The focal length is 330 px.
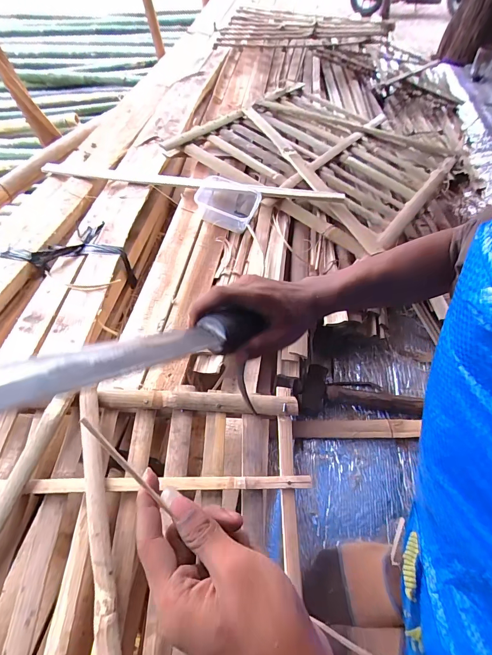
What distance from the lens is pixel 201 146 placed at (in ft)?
2.28

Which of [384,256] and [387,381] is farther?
[387,381]

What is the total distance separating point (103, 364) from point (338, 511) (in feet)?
1.40

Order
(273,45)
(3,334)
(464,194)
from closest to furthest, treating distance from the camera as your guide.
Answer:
(3,334) < (464,194) < (273,45)

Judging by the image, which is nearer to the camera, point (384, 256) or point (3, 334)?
point (384, 256)

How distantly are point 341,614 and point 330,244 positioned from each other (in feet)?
1.76

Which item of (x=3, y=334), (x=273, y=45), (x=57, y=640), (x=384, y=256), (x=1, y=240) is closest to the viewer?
(x=57, y=640)

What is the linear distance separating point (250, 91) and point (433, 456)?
954 millimetres

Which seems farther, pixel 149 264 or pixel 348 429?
pixel 149 264

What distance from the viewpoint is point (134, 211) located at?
59.4 cm

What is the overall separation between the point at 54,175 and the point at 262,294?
59.4 cm

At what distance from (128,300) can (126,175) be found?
266 millimetres

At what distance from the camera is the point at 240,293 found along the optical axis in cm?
29.5

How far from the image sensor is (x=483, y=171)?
86.3 cm

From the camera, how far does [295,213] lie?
2.008 feet

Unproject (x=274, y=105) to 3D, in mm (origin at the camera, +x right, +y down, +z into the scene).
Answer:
(68, -535, 788)

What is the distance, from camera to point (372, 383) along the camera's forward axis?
56.7 centimetres

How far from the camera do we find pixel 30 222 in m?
0.56

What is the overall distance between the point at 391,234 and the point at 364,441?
368 mm

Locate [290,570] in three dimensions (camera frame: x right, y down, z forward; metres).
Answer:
(0.044, 0.236, 0.318)

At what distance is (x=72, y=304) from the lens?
0.48m

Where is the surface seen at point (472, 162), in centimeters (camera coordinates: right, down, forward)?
(61.2, -44.7, 88.6)

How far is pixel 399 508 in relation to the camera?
18.50 inches
